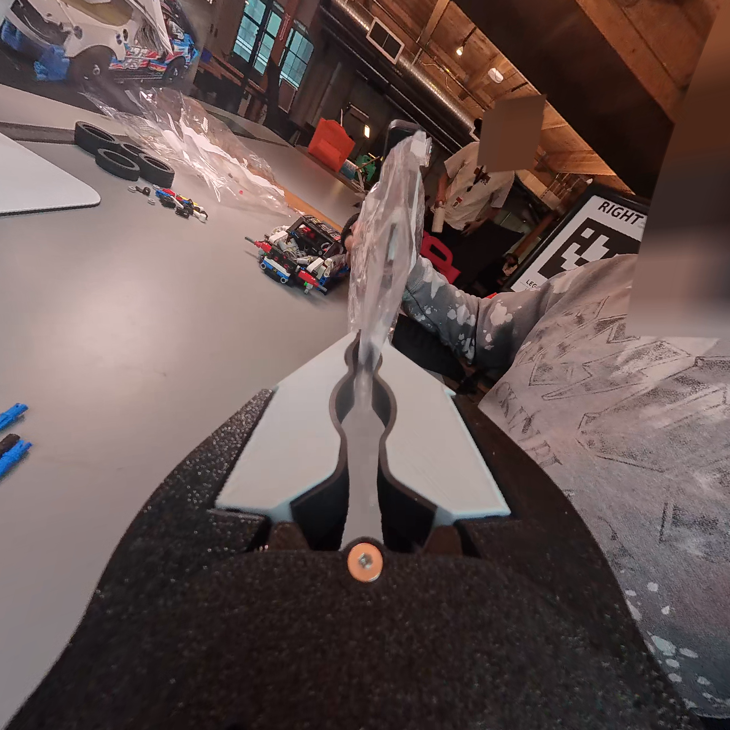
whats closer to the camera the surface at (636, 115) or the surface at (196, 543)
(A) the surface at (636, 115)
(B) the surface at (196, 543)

(B)

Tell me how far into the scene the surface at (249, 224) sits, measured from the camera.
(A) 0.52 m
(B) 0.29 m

(A)

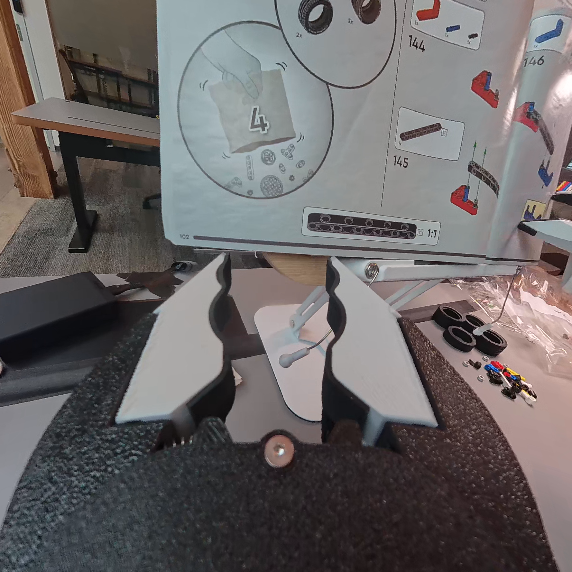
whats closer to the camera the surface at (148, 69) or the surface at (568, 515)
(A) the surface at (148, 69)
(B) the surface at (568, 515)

(B)

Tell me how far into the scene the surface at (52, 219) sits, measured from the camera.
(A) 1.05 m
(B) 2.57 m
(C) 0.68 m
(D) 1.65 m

(D)

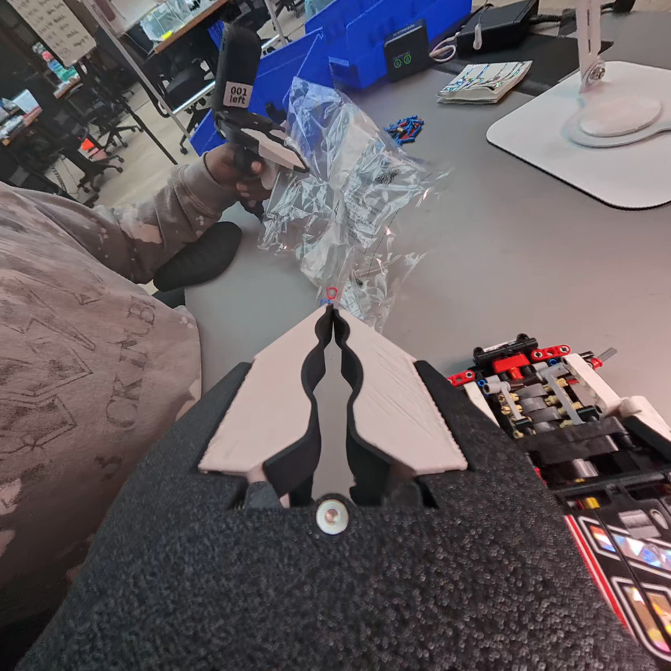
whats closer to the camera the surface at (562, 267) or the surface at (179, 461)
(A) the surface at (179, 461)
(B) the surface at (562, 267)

(A)

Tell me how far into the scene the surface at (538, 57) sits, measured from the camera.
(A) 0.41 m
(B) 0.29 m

(A)

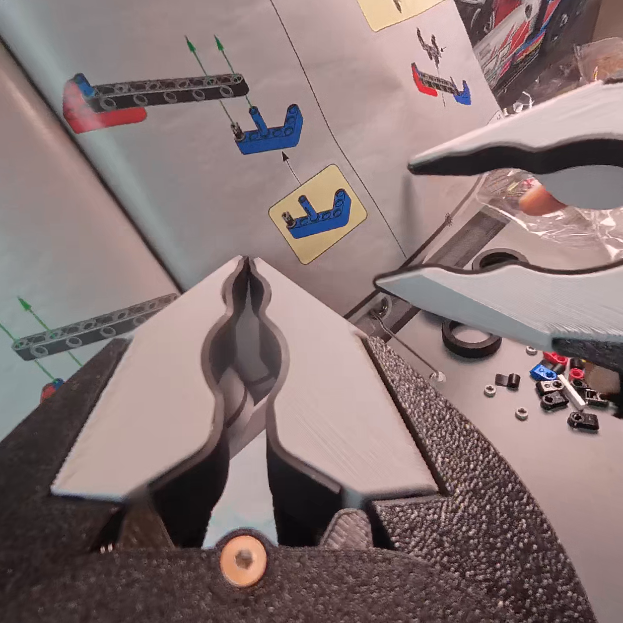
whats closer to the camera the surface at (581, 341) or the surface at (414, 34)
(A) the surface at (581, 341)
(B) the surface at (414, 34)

(A)

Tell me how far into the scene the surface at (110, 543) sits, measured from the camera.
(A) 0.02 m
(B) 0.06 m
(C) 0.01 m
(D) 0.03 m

(B)

